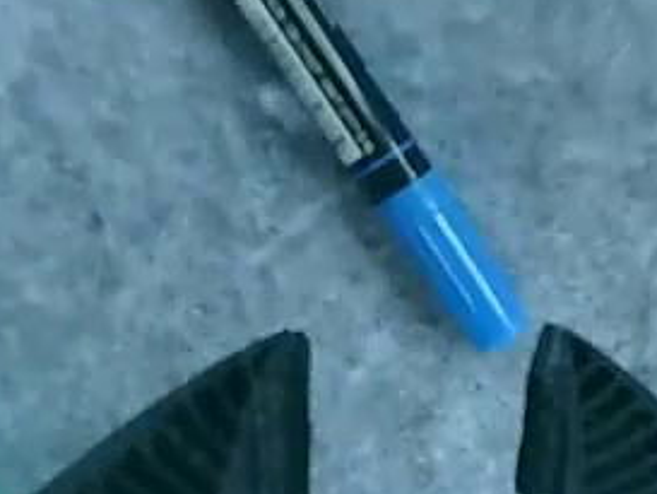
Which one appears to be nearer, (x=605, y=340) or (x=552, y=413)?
(x=552, y=413)

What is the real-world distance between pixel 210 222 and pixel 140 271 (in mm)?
12

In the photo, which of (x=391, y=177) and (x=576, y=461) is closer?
(x=576, y=461)

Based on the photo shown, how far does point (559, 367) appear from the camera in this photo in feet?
0.39

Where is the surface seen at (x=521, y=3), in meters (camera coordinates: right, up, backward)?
(0.027, 0.034, -0.150)

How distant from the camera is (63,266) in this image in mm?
153

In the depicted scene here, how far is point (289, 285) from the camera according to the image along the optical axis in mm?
152

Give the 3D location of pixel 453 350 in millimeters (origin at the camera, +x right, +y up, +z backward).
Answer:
(17, -14, -152)

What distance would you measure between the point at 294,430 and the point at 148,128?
0.05m

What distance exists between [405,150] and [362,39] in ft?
0.07

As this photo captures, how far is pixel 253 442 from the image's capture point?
114 millimetres

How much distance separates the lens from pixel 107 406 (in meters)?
0.15

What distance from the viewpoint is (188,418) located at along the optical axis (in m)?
0.11

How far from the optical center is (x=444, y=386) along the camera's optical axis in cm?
15.2

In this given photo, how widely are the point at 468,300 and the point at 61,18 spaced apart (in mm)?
69

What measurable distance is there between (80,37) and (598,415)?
88mm

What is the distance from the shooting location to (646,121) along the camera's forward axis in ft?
0.49

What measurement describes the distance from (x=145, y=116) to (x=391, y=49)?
0.04 m

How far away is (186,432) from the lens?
0.364 ft

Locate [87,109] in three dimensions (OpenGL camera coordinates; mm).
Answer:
(-33, 19, -152)
